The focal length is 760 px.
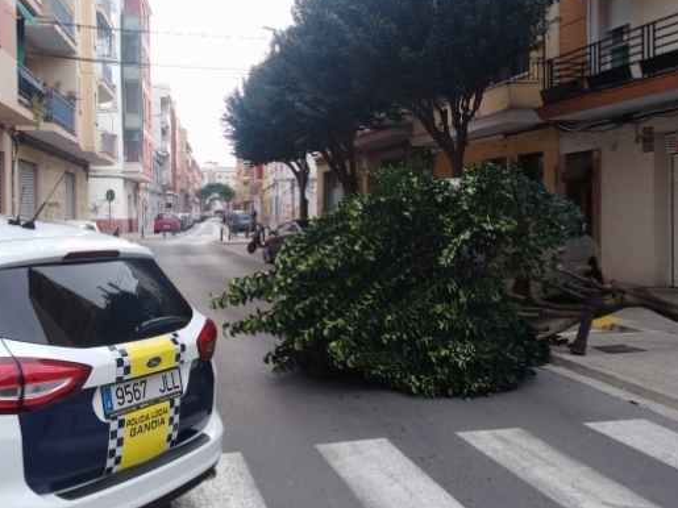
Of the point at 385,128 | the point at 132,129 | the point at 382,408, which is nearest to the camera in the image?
the point at 382,408

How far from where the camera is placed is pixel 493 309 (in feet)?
25.4

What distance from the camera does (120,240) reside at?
4.02 metres

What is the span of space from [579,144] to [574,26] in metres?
2.71

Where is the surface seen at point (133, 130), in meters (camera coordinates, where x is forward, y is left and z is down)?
(53.26, 14.49, -8.68)

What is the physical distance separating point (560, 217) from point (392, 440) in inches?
136

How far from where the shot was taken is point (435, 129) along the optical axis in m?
16.4

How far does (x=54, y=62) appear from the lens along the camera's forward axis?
1025 inches

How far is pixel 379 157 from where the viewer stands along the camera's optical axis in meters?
30.9

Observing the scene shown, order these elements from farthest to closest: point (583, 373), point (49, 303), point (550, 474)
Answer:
point (583, 373), point (550, 474), point (49, 303)

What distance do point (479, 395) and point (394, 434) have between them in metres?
1.58

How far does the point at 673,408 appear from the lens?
23.0ft

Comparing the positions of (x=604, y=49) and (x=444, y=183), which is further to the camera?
(x=604, y=49)

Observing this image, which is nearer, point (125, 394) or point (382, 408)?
point (125, 394)

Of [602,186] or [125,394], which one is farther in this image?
[602,186]

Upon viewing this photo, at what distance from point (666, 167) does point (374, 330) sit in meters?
10.9

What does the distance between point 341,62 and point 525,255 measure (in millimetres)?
10819

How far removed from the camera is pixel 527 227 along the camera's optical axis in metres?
7.97

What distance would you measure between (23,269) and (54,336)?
0.35m

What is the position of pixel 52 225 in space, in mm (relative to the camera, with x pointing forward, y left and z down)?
(4034, 1541, -152)

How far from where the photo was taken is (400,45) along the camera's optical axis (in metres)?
14.9

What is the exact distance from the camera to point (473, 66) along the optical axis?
15.2 meters

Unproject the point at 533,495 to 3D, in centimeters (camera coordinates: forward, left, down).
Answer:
(474, -119, 148)
